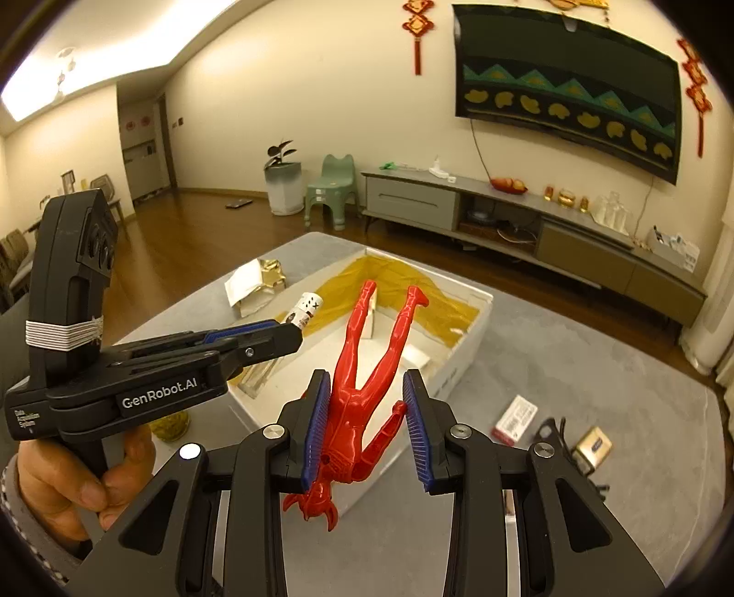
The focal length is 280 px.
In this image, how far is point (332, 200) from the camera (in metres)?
1.897

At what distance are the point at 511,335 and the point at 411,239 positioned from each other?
1.500 metres

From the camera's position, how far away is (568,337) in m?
0.438

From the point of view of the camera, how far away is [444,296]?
1.299 feet

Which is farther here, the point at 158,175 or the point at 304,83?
the point at 158,175

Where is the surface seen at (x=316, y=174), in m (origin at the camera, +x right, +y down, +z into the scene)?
(-0.416, -1.152, 2.308)

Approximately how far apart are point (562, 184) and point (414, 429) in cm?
180.7

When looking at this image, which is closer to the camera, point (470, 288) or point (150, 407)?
point (150, 407)

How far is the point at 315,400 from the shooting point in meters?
0.095

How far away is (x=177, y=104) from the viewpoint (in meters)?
3.090

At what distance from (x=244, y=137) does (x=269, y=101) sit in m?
0.614

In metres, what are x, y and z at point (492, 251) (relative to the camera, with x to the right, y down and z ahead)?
(0.858, -0.345, 1.715)

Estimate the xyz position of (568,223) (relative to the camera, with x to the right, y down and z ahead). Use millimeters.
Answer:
(1023, -400, 1101)

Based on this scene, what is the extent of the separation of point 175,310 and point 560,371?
30.31 inches

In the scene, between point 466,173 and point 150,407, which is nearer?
point 150,407

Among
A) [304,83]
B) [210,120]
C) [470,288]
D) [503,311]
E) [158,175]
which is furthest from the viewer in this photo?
[158,175]

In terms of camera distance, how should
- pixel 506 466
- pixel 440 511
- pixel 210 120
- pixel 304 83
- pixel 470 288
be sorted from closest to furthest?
pixel 506 466 < pixel 440 511 < pixel 470 288 < pixel 304 83 < pixel 210 120

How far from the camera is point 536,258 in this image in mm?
1279

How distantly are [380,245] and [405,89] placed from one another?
1.127 m

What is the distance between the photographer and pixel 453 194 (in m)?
1.412

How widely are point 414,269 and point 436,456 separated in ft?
1.171

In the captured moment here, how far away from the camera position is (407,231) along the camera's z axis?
1.988m

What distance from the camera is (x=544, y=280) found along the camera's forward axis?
1432mm
